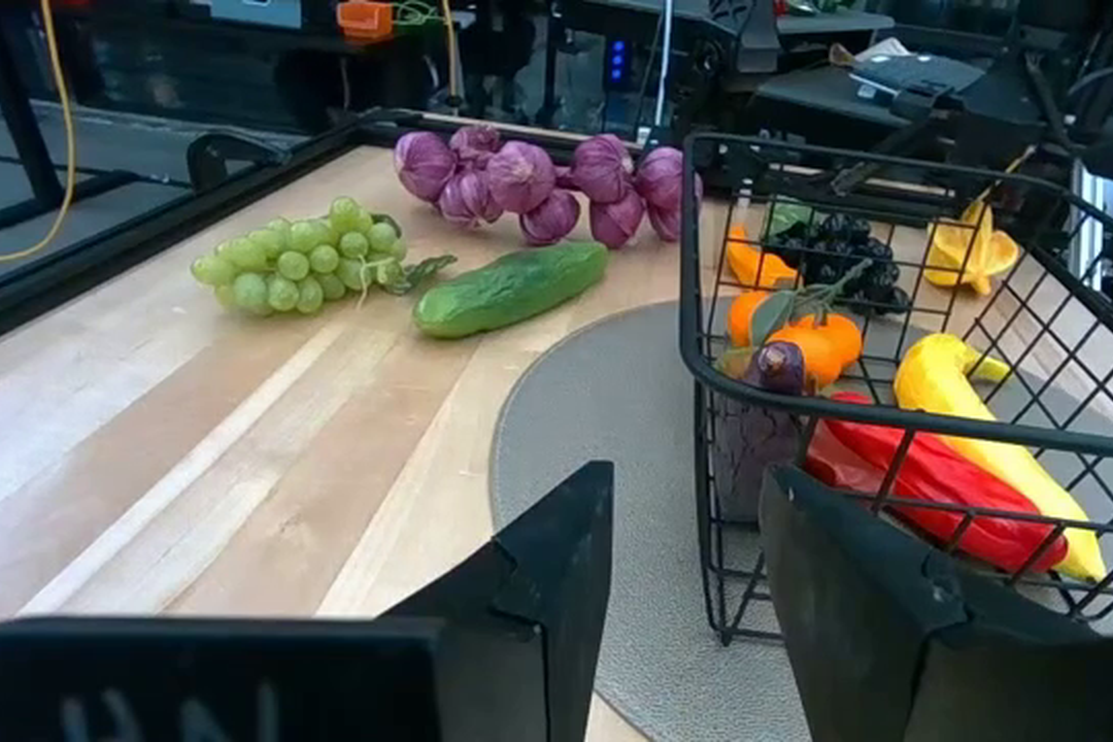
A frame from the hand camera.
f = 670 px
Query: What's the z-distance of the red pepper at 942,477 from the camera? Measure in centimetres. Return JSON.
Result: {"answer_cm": 28.3}
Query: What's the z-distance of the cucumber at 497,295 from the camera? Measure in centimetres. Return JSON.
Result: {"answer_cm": 42.1}
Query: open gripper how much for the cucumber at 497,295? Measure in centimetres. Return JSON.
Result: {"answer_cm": 4.4}
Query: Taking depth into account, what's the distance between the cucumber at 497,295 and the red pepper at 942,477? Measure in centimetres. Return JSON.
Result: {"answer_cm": 27.4}
